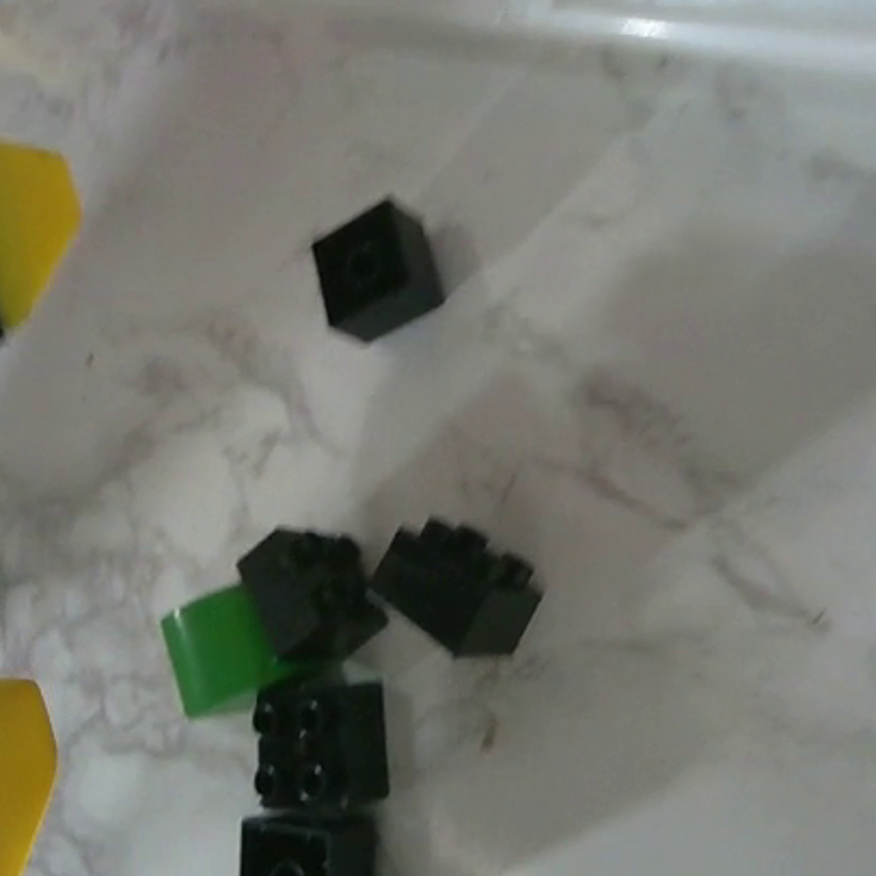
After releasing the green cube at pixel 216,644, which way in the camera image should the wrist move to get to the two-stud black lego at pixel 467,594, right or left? right
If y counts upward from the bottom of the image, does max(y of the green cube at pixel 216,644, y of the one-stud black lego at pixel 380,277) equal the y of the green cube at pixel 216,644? no
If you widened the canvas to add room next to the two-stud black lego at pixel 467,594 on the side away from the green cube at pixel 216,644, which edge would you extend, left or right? right
